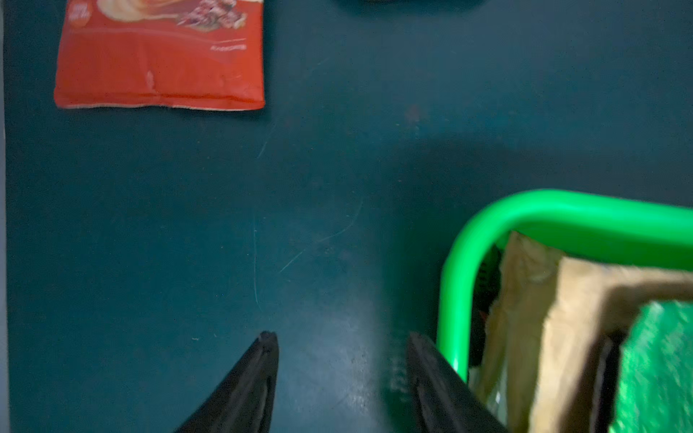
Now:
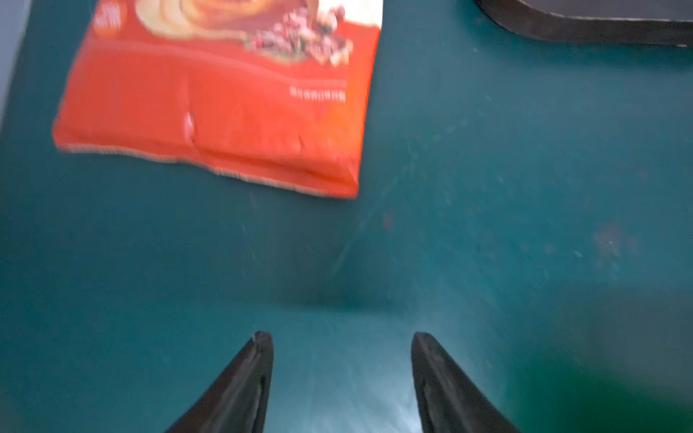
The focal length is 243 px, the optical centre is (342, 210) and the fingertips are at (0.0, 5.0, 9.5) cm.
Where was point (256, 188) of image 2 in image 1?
[201, 116]
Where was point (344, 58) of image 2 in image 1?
[242, 23]
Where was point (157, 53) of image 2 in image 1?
[118, 34]
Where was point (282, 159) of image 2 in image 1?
[213, 92]
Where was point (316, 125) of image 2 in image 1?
[230, 67]
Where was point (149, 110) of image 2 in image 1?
[121, 72]
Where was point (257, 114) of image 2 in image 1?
[192, 65]
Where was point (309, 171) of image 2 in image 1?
[232, 97]
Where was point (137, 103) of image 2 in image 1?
[112, 68]
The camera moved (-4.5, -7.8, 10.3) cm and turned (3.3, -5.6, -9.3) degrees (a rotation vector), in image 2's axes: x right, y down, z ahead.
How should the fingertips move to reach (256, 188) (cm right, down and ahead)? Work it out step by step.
Match in image 1: (201, 116)
Lens distortion: small, but non-square pixels can throw off triangulation
Depth: about 15.5 cm
Right of the camera = (x - centre x) * depth / focal length = (256 - 342) * 15.5 / 243 = -5.5 cm
Down from the camera = (y - centre y) * depth / focal length = (188 - 210) * 15.5 / 243 = -1.4 cm
From the fingertips = (right, down, depth) - fingertips = (-5.5, -1.4, 15.5) - (0.0, 5.0, 9.5) = (-5.5, -6.4, 6.0) cm
Between the fingers? no
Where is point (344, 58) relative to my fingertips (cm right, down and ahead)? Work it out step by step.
Match in image 1: (242, 23)
Lens distortion: small, but non-square pixels can throw off triangulation
Depth: about 13.6 cm
Right of the camera: about 0.1 cm
Down from the camera: about -8.0 cm
From the fingertips = (right, down, depth) - fingertips = (0.1, -8.0, 13.6) - (0.0, 5.0, 9.5) = (0.1, -13.0, 4.1) cm
Between the fingers? no
